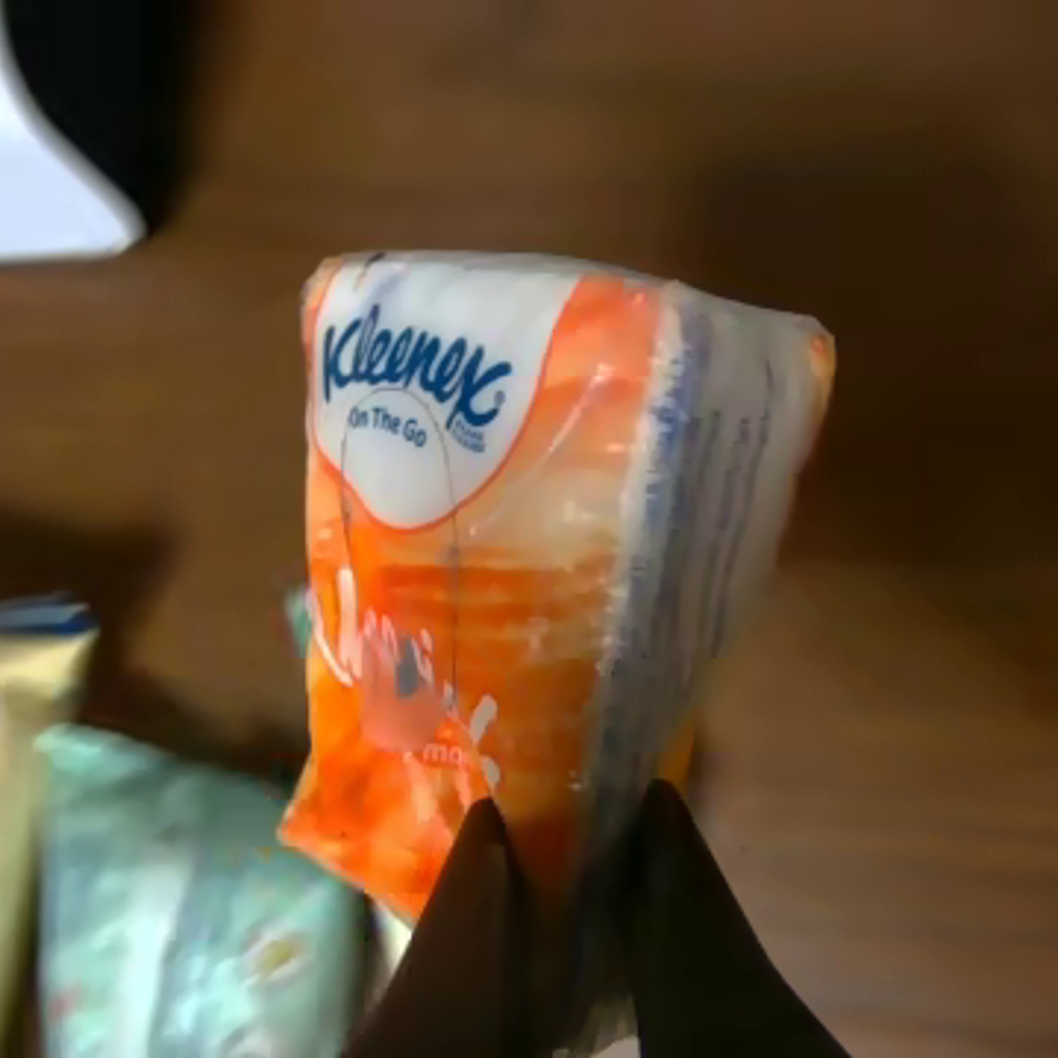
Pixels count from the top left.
What's the grasp width for the orange tissue pack, in meters?
0.044 meters
depth of the orange tissue pack
Answer in meters.
0.082 meters
